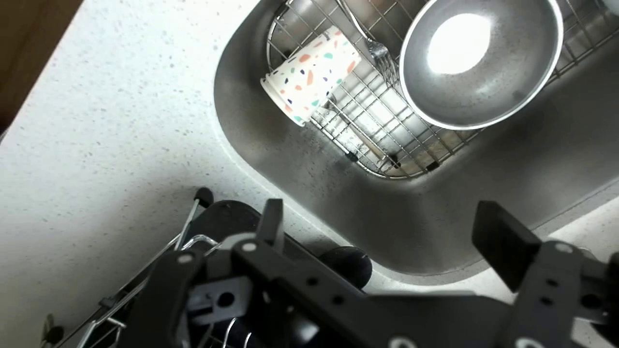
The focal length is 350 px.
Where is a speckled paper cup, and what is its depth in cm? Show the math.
Position in the image: (314, 75)
Opposite edges: (277, 105), (353, 46)
Apparent size = sqrt((353 - 277)**2 + (105 - 46)**2) = 96 px
Actual size ~ 12.1 cm
Distance from the camera = focal length * actual size / apparent size = 350 * 12.1 / 96 = 44.1 cm
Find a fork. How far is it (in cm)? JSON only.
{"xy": [382, 58], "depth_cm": 51.5}
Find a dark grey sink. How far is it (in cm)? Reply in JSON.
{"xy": [314, 168], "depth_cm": 50.5}
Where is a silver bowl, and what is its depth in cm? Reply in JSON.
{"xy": [479, 92], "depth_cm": 50.5}
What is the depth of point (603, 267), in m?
0.11
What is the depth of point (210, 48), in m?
0.30
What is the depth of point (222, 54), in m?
0.31
